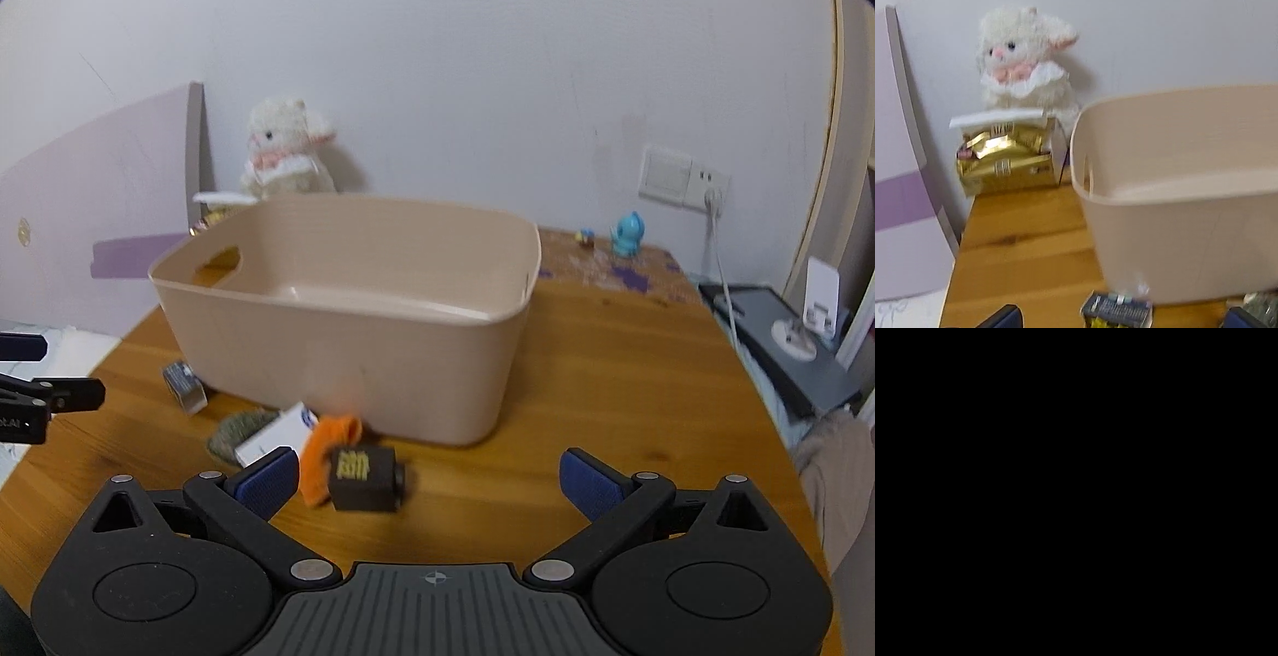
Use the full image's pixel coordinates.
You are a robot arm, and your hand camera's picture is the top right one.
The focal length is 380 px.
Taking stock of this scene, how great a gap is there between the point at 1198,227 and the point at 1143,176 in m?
0.197

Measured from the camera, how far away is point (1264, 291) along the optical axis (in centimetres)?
26.0

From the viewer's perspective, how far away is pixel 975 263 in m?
0.380

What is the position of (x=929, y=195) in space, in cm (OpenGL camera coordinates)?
(-25.4, -4.8, -61.9)

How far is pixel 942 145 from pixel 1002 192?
264mm

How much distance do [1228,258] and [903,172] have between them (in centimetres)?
54.1

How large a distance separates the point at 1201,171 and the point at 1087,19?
13.27 inches

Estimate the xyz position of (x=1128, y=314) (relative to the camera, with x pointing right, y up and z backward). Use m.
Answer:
(0.037, -0.109, -0.258)

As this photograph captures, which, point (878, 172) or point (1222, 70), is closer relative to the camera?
point (878, 172)

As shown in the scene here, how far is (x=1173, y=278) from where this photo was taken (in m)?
0.254

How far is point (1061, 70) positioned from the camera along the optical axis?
1.781 ft

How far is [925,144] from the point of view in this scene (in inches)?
27.12

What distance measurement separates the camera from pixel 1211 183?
0.411 m

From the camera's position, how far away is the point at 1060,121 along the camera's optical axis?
1.775 feet

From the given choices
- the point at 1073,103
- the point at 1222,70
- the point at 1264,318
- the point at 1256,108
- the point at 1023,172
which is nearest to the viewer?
the point at 1264,318

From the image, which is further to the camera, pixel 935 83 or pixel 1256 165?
pixel 935 83

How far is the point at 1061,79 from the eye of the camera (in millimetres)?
537
